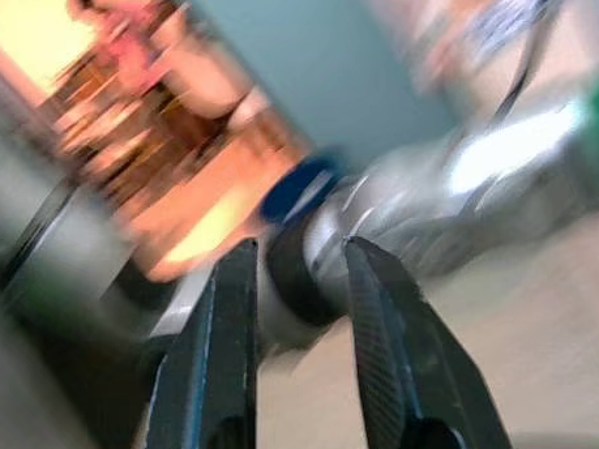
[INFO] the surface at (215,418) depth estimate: 0.066 m
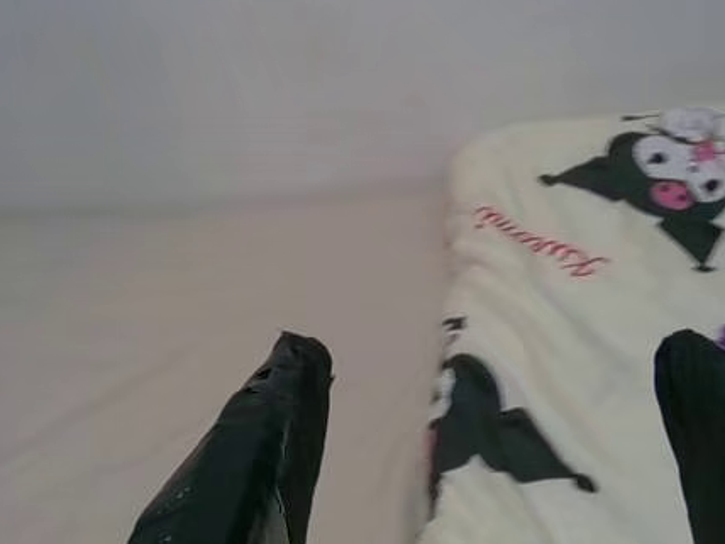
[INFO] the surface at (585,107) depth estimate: 0.901 m
